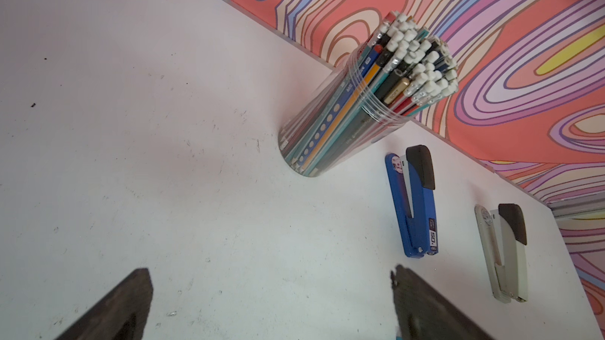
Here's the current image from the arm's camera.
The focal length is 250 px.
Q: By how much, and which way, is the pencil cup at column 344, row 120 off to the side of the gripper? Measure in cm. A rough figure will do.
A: right by 7 cm
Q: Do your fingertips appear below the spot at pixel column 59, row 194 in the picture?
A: yes
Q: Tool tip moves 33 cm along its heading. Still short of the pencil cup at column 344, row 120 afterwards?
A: no
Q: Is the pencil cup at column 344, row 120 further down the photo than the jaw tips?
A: no
